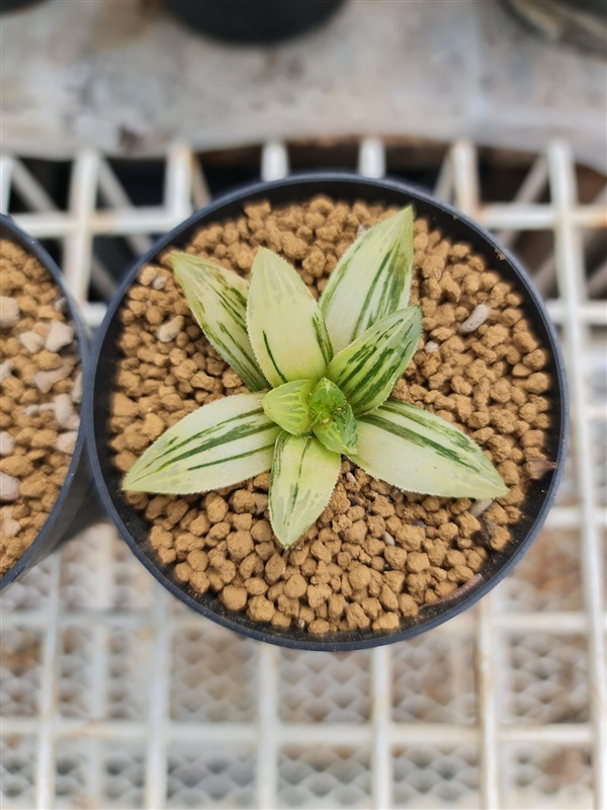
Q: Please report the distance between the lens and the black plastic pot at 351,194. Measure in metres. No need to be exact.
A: 0.20
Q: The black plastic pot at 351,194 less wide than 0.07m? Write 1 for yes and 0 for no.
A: 0
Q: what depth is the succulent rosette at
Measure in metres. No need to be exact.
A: 0.18
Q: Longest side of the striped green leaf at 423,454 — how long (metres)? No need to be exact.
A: 0.03
